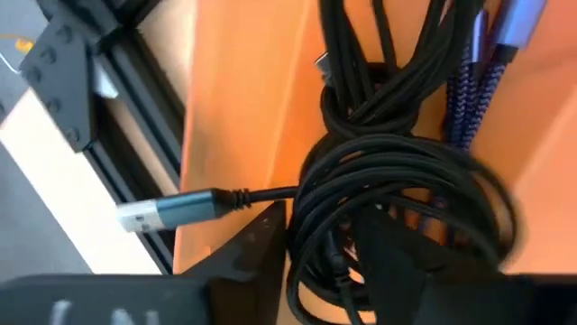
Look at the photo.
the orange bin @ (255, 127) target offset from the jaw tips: 0.027 m left, 0.024 m up, 0.042 m forward
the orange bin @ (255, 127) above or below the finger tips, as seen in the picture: above
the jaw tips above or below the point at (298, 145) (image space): below
